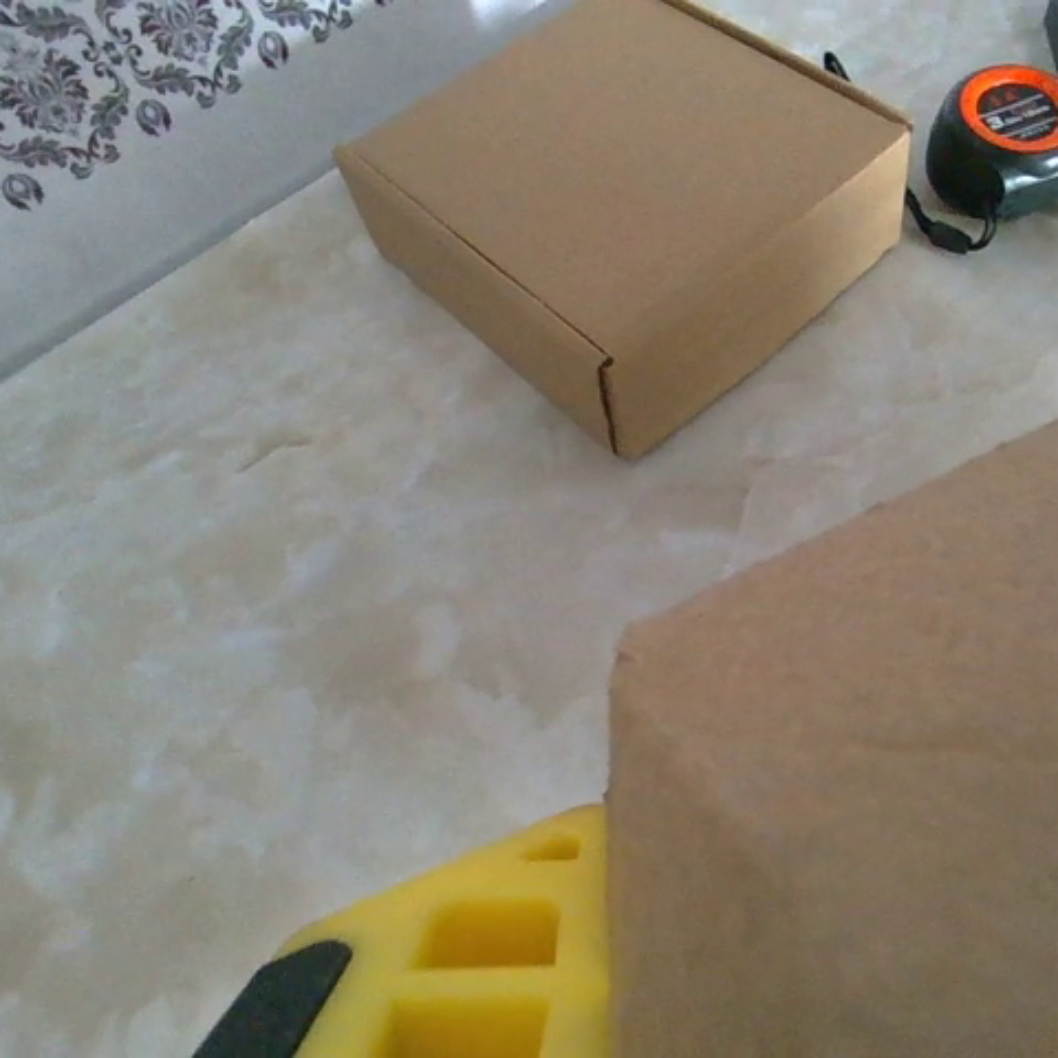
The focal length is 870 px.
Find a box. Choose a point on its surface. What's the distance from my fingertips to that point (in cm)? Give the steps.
Where the fingertips would meet: pixel (627, 852), depth ≈ 9.4 cm
Box: pixel (631, 199), depth ≈ 29.7 cm
Forward = object depth - fingertip depth = 29.7 - 9.4 = 20.3 cm
Right of the fingertips ≈ 0.3 cm
Down from the fingertips ≈ -15.0 cm
Distance = √(forward² + right² + down²) = √(20.3² + 0.3² + (-15.0)²) = 25.2 cm
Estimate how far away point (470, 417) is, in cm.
32.4
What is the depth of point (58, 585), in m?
0.30
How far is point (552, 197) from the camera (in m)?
0.30
